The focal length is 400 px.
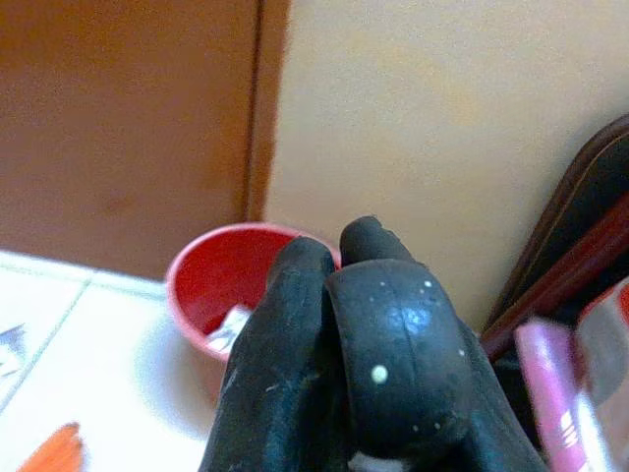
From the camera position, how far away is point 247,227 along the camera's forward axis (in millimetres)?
711

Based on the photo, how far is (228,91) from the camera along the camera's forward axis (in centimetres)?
57.2

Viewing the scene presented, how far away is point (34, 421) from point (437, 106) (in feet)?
2.726

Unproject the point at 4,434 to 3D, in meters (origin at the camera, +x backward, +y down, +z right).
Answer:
(-0.664, 0.341, -0.521)

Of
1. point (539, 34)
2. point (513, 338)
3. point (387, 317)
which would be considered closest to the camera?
point (387, 317)

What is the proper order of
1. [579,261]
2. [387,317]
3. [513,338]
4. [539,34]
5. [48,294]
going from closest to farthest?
[387,317] < [539,34] < [579,261] < [513,338] < [48,294]

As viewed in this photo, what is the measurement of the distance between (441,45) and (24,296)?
0.910m

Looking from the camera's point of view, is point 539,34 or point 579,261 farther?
point 579,261

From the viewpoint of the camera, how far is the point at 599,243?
51.6 centimetres

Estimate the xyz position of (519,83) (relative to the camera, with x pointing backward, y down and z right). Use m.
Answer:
(-0.504, -0.187, 0.258)

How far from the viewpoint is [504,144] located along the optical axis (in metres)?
0.564

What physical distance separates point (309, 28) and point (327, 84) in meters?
0.075

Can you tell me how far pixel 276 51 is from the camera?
521 millimetres

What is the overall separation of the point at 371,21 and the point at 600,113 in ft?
1.054

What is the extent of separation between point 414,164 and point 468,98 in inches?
4.73

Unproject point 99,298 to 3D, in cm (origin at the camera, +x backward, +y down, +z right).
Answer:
(-85.4, 14.7, -46.7)

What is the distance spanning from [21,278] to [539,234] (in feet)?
3.311

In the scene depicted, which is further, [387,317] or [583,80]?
[583,80]

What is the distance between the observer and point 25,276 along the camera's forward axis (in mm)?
853

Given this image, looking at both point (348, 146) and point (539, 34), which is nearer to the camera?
point (539, 34)

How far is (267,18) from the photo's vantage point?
0.493 m

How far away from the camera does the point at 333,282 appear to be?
0.211 feet

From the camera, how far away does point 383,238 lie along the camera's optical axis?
0.089 m
